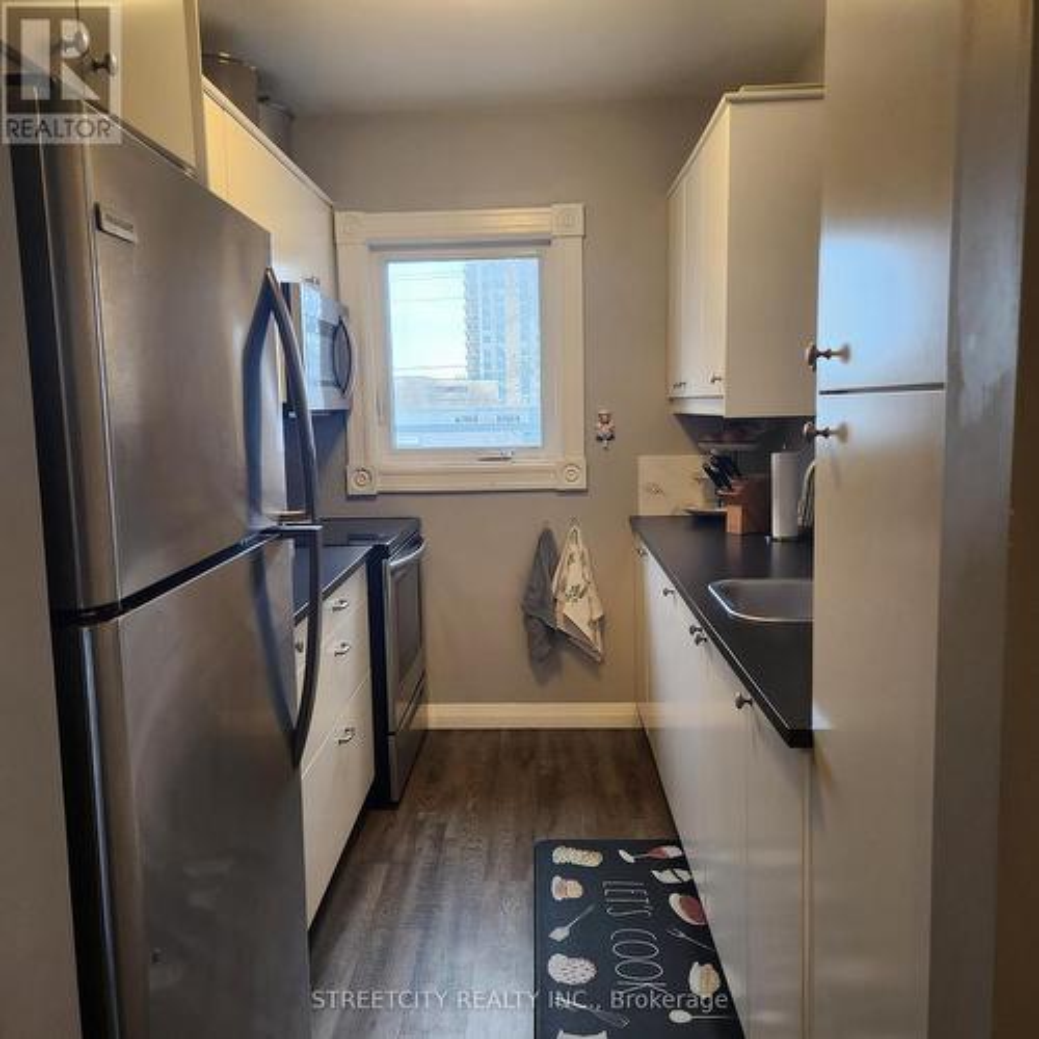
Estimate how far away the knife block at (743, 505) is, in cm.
307.6
